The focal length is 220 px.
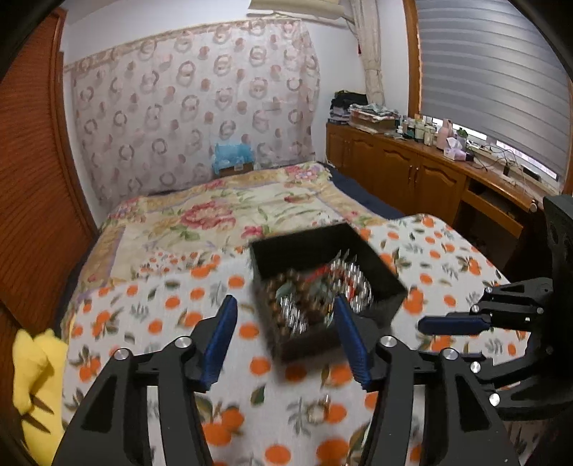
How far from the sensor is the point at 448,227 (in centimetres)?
36.2

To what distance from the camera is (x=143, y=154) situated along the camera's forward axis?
4.992 ft

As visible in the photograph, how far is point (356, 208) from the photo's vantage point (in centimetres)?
98.9

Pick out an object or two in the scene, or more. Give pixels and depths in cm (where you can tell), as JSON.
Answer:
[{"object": "floral quilt", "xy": [233, 212], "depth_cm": 100.7}, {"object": "small ring", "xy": [319, 409]}, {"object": "black jewelry box", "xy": [304, 247], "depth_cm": 27.0}, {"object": "yellow plush toy", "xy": [32, 376]}]

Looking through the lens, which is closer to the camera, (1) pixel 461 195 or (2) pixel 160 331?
(2) pixel 160 331

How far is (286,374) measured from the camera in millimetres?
180

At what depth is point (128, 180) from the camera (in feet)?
5.15

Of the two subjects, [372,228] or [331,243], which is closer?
[331,243]

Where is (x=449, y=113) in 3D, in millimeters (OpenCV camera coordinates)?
(1297, -1030, 1150)

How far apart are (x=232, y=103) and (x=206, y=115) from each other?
247mm

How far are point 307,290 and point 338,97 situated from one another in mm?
2198

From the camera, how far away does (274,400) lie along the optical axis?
6.27 inches

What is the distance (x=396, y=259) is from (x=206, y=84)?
196.9cm

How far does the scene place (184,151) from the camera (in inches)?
66.36

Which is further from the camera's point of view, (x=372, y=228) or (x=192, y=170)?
(x=192, y=170)

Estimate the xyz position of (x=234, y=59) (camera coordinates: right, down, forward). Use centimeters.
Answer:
(-44.5, -159.2, 136.7)

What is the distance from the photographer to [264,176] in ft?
4.29

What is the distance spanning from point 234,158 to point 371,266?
6.102 feet
